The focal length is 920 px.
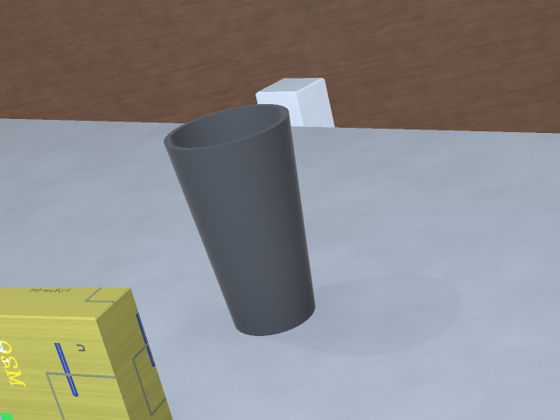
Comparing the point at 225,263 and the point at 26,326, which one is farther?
the point at 225,263

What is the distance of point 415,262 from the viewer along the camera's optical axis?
20.85 inches

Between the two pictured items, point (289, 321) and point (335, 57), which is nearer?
point (289, 321)

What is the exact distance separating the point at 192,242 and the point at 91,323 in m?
0.266

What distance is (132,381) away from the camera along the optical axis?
388mm

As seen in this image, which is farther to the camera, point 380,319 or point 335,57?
point 335,57

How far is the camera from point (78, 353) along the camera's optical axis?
381mm

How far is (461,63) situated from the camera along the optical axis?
3.180 meters

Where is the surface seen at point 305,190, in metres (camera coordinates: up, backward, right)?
(0.015, -0.679, 0.019)

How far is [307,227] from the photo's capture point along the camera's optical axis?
2.010 feet

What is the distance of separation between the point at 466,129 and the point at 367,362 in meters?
2.917

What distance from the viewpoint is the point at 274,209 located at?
46.1 centimetres

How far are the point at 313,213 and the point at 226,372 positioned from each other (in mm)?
195

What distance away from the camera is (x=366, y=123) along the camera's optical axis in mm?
3291

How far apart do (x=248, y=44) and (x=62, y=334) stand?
2902 mm

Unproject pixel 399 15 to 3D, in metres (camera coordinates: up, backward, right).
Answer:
(0.665, -3.133, 0.408)

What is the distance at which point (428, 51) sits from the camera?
3.172 metres
